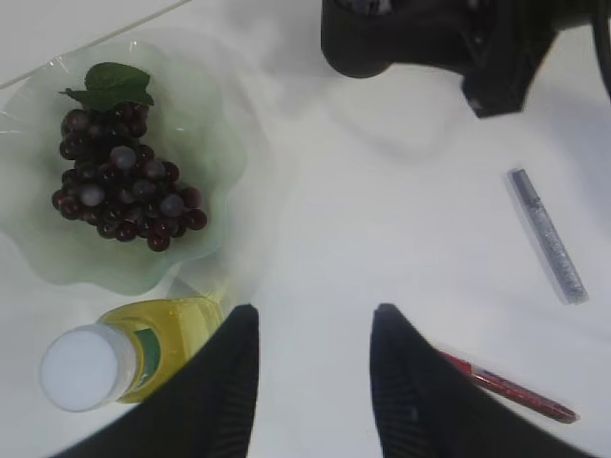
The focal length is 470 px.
Are my finger tips less than 0.2 m off from the red pen?
a: No
b: Yes
a
how far left or right do the fingers have to go to be in line with the bottle
a: left by 0.093 m
b: right by 0.093 m
a
How far back from the lens is the grape seen at (92, 193)?
a: 1.445 m
b: 0.369 m
c: 0.730 m
b
Would you need to slide right to line up with the grape seen at (92, 193)?
a: No
b: Yes
a
